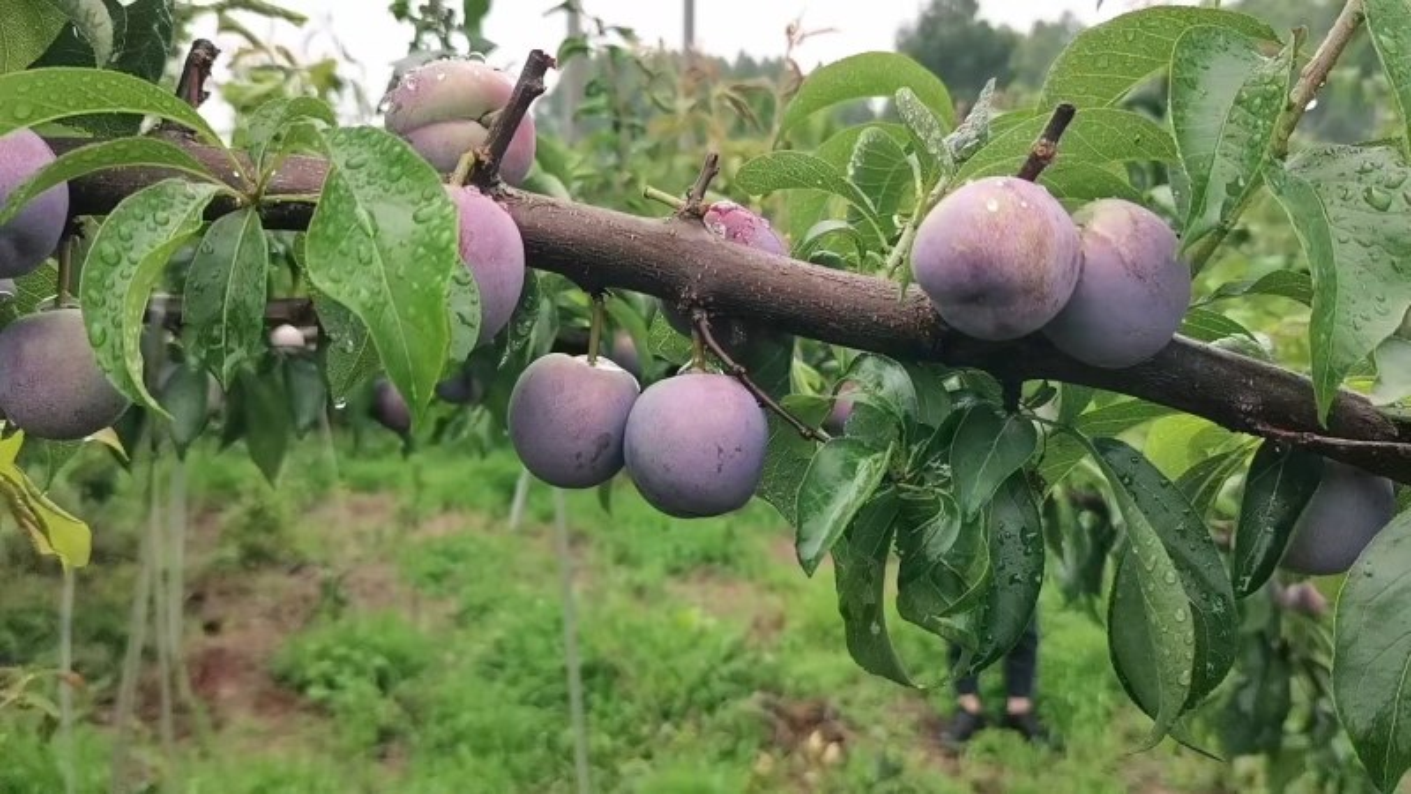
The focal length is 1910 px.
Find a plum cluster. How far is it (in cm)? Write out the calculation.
Location: (1053, 272)
Endpoints: (916, 237), (1187, 304)
Size in pixels = √((1187 − 916)² + (304 − 237)²) = 279 px
Physical size ≈ 8.2 cm
Depth = focal length × physical size ÷ size in pixels = 1910 × 8.2 ÷ 279 = 56.1 cm
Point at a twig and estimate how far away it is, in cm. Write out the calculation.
Location: (748, 382)
Endpoints: (692, 320), (828, 441)
Size in pixels = √((828 − 692)² + (441 − 320)²) = 182 px
Physical size ≈ 5.8 cm
Depth = focal length × physical size ÷ size in pixels = 1910 × 5.8 ÷ 182 = 60.9 cm
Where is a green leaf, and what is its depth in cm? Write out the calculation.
Location: (387, 254)
Endpoints: (358, 127), (422, 417)
Size in pixels = √((422 − 358)² + (417 − 127)²) = 297 px
Physical size ≈ 7.6 cm
Depth = focal length × physical size ÷ size in pixels = 1910 × 7.6 ÷ 297 = 48.9 cm
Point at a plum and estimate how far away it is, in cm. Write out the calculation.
Location: (1122, 288)
Endpoints: (1106, 366), (1140, 205)
Size in pixels = √((1140 − 1106)² + (366 − 205)²) = 165 px
Physical size ≈ 4.8 cm
Depth = focal length × physical size ÷ size in pixels = 1910 × 4.8 ÷ 165 = 55.6 cm
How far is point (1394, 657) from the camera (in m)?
0.565
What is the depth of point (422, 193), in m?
0.498
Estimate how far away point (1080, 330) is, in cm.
56.9
